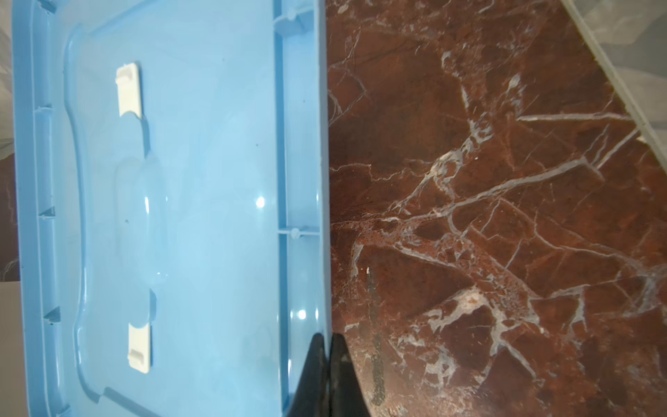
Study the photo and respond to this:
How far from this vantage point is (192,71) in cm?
12.4

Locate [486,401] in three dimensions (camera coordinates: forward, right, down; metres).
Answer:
(0.190, 0.131, 0.145)

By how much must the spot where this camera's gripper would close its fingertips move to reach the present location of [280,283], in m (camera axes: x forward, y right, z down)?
(0.013, -0.019, -0.019)

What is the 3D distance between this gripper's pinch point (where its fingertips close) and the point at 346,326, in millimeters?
129

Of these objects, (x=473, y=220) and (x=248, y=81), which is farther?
(x=473, y=220)

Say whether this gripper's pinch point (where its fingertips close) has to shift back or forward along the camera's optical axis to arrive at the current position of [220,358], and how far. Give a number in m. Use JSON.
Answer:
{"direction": "forward", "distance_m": 0.029}

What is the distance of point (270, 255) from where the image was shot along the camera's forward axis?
10.9 cm

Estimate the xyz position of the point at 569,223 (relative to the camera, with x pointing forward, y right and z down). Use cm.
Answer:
(19.4, 20.2, 1.0)

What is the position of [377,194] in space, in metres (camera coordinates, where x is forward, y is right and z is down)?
(0.221, 0.049, -0.013)

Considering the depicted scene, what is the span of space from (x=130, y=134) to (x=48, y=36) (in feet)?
0.36

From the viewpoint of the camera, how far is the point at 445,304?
202 mm

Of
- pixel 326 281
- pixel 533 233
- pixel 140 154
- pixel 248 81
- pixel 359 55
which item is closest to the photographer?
pixel 326 281

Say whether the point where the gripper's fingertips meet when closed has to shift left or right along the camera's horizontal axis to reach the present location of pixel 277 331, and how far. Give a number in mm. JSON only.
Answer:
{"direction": "left", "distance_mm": 20}

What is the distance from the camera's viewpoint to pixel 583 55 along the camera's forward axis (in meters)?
0.21

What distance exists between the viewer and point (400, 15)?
23.6 centimetres

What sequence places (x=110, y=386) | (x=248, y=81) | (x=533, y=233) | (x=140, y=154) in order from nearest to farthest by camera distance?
(x=248, y=81), (x=140, y=154), (x=110, y=386), (x=533, y=233)

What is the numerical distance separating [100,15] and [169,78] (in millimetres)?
76

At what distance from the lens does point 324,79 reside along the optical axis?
0.09 meters

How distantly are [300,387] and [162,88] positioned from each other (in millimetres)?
156

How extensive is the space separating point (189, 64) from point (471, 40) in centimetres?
24.5

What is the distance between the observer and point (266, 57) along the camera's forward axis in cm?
10.6

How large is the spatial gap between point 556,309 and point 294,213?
9.06 inches

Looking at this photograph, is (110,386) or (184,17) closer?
(184,17)

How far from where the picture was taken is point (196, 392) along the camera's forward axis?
130 mm

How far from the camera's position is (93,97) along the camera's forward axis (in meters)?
0.16

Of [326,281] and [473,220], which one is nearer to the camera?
[326,281]

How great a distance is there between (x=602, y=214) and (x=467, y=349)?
15.0 centimetres
